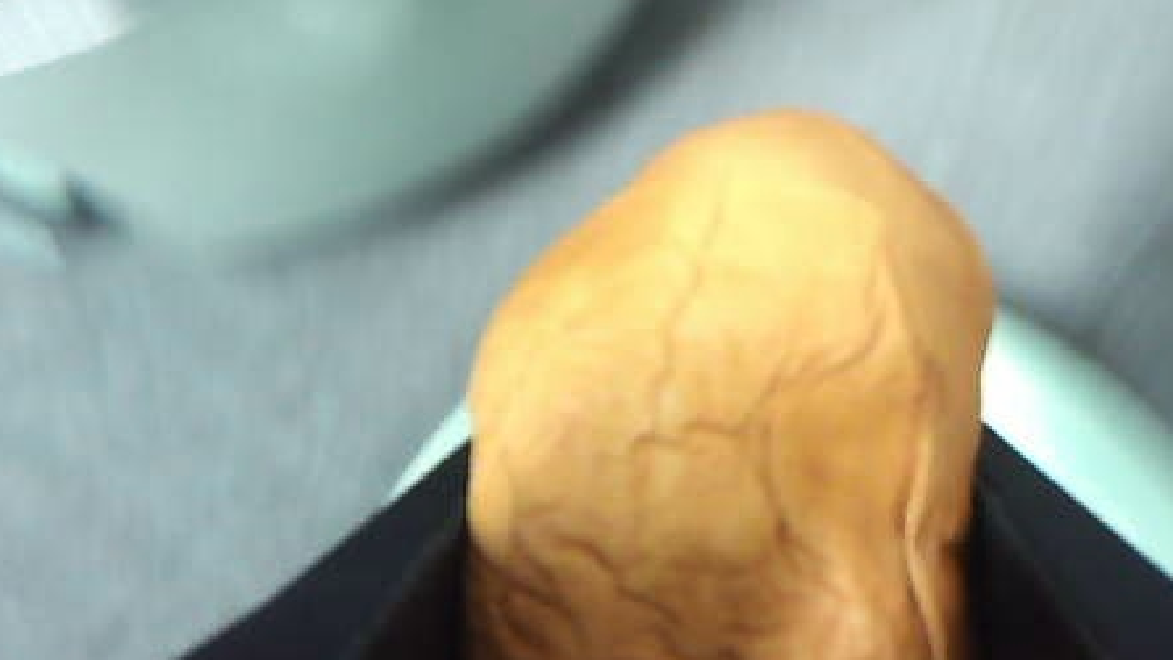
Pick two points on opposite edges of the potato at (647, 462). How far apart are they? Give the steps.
Real span: about 4.3 cm
Edges: (473, 460), (970, 467)
Apparent span = sqrt((970 - 473)^2 + (467 - 460)^2) = 497 px
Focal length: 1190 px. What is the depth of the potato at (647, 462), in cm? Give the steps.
Distance = focal length * real span / apparent span = 1190 * 4.3 / 497 = 10.3 cm
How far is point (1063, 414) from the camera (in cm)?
25.7
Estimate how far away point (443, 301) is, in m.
0.31
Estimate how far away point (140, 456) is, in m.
0.31
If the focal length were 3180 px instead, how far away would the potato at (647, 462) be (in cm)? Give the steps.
Distance = focal length * real span / apparent span = 3180 * 4.3 / 497 = 27.5 cm
